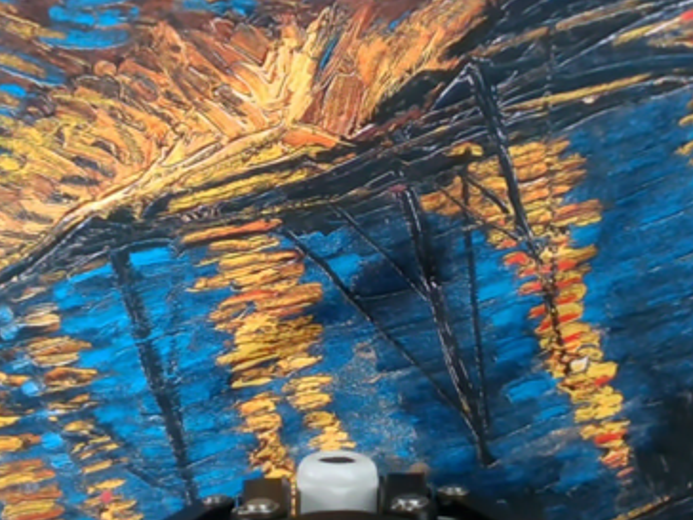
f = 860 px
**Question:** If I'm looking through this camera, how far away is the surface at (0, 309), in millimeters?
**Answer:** 493 mm

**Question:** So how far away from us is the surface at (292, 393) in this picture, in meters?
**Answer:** 0.493 m

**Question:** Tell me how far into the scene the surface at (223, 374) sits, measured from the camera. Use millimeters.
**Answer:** 492 mm

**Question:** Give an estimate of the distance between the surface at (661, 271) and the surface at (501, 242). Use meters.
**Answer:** 0.089 m

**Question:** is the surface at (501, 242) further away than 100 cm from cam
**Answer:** No

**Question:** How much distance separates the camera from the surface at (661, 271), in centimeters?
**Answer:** 47.8 cm

